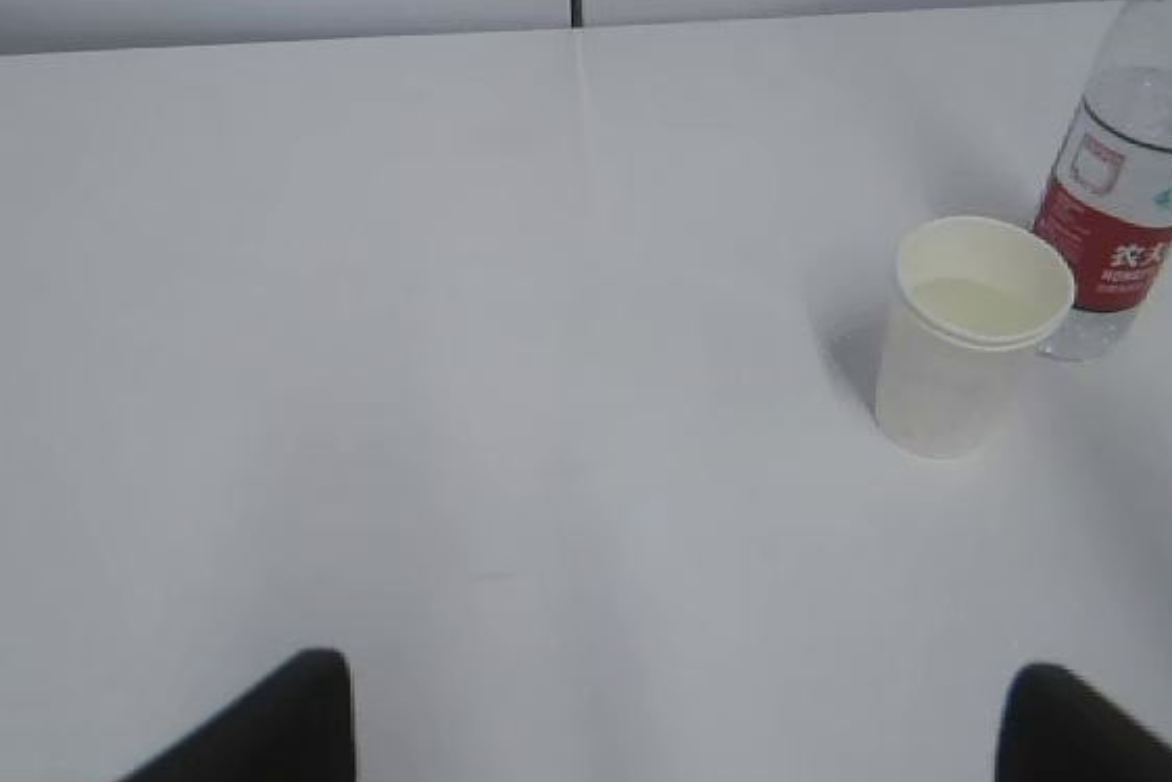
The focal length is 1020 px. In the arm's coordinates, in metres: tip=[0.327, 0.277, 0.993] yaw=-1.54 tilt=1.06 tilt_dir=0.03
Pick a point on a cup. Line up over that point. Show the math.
Cup: at (960, 343)
Where the gripper would land: below the picture
Offset right in the picture: about 0.113 m
Offset up in the picture: about 0.234 m
Picture right, in the arm's axes = (cos(yaw), sin(yaw)) = (cos(-1.54), sin(-1.54)) = (0.031, -1.000)
Picture up, in the arm's axes = (-sin(yaw), cos(yaw)) = (1.000, 0.031)
Move = offset right * picture right + offset up * picture up = 0.113 * (0.031, -1.000) + 0.234 * (1.000, 0.031) = (0.238, -0.106) m
Goal = tip + move = (0.327, 0.277) + (0.238, -0.106) = (0.565, 0.171) m
Distance to move = sqrt(0.238^2 + (-0.106)^2) = 0.261 m
Lined up before moving (within 0.02 m)? 0.261 >= 0.02, so no
